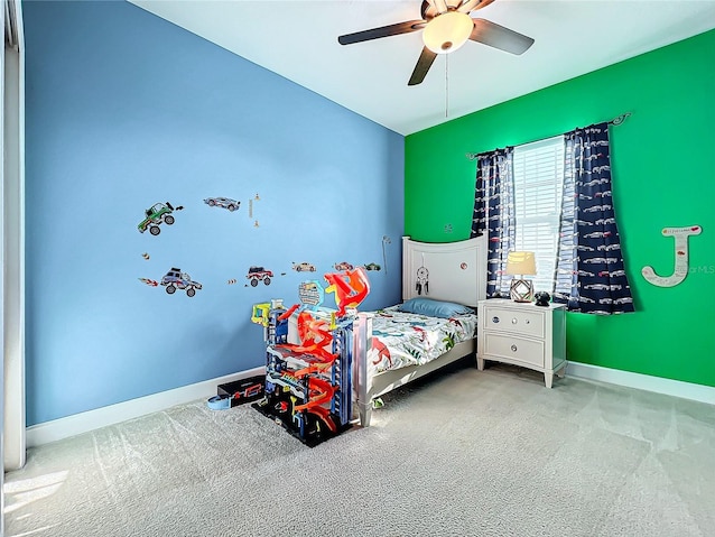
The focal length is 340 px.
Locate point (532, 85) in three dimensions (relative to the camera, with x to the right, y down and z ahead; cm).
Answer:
(173, -180, 331)

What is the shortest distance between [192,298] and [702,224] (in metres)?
3.99

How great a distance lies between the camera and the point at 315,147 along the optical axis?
11.3 feet

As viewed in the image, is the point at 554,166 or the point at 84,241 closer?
the point at 84,241

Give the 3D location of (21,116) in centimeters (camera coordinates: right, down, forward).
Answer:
(-180, -82, 179)

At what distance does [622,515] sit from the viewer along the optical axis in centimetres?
146

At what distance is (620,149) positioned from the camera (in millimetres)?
2952

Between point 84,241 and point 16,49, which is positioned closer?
point 16,49

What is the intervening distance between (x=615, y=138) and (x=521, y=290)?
156 centimetres

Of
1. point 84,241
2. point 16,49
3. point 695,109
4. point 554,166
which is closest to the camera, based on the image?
point 16,49

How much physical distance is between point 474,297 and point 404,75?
239 centimetres

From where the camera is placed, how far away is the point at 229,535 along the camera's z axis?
4.47 feet

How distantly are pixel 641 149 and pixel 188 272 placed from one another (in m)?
3.87

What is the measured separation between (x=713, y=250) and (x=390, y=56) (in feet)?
9.64

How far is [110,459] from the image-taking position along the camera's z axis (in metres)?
1.87

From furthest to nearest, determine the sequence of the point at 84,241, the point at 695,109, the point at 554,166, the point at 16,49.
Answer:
1. the point at 554,166
2. the point at 695,109
3. the point at 84,241
4. the point at 16,49

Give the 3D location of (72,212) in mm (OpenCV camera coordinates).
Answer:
(-1800, -355, 2118)

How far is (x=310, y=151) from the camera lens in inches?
134

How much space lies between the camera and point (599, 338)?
3.07 m

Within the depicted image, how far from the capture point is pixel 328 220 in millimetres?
3614

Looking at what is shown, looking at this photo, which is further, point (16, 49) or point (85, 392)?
point (85, 392)

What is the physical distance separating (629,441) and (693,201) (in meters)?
1.93

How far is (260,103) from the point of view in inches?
119
